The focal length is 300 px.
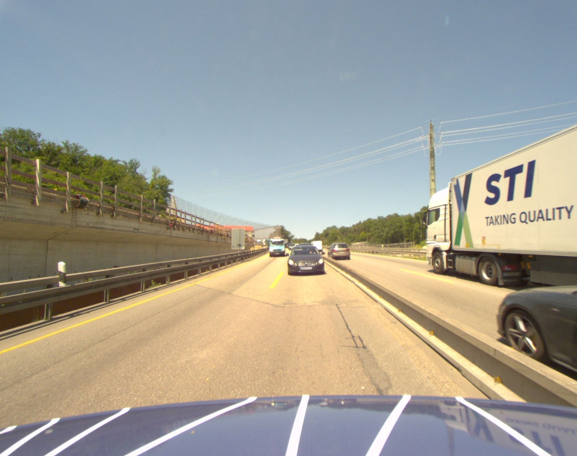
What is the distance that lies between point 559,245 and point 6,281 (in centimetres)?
1717

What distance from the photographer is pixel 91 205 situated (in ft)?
47.6

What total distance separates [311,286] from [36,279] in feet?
36.4

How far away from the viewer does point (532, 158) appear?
7390 millimetres

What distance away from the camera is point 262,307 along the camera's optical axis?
7914mm

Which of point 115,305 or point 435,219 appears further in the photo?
point 435,219

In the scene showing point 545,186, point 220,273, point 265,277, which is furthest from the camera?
point 220,273

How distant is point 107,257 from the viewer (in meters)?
17.2

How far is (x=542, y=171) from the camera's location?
7.09 meters

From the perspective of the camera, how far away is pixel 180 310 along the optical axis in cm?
800

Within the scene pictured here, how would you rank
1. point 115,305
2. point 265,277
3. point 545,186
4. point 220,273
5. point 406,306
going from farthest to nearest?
point 220,273
point 265,277
point 115,305
point 545,186
point 406,306

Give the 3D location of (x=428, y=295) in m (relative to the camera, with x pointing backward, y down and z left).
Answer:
(-8.92, 2.11, -4.37)

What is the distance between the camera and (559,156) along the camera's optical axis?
6.61m

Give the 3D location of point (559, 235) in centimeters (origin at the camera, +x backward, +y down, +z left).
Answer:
(-655, 19, -628)

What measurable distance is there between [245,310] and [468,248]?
842 centimetres

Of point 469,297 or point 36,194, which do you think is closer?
point 469,297

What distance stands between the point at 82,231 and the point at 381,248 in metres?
30.0

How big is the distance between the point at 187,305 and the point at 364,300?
5.07 m

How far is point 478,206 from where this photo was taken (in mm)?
9820

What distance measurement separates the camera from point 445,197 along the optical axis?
41.1 ft

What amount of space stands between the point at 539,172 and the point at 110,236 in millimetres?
18108

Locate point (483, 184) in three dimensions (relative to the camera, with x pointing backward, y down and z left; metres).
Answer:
(-9.52, -1.40, -6.40)

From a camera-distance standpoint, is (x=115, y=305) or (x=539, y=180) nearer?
(x=539, y=180)
